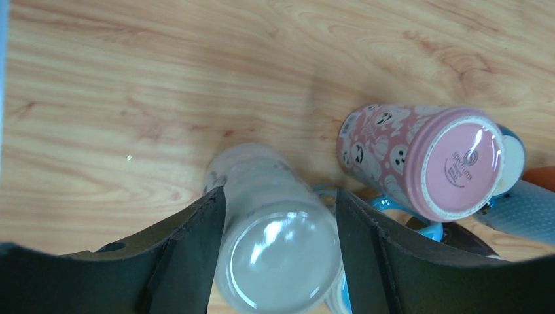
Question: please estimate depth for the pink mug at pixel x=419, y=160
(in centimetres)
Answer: 19.0

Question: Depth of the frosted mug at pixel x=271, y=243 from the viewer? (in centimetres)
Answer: 14.5

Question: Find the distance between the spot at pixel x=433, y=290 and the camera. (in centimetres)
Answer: 5.5

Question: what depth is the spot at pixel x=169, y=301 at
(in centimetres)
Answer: 7.5

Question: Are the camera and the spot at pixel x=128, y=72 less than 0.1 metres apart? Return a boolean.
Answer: False

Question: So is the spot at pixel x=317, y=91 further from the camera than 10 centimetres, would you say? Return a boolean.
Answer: True

